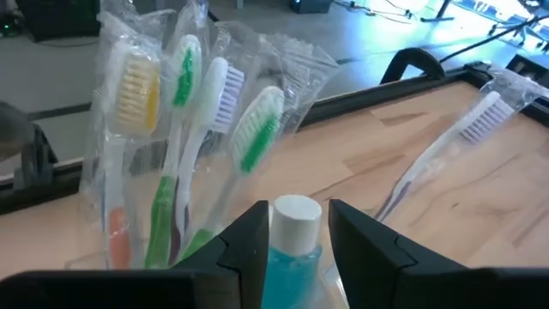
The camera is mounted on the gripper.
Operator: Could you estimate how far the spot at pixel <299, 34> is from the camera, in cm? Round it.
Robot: approximately 294 cm
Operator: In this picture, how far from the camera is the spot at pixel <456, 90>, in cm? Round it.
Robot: approximately 53 cm
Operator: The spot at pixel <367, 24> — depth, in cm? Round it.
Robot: approximately 345 cm
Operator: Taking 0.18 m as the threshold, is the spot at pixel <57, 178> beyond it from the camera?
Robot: yes
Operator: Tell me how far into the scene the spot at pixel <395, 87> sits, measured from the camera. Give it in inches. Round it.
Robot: approximately 19 in
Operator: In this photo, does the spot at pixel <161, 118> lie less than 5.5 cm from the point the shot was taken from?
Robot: no
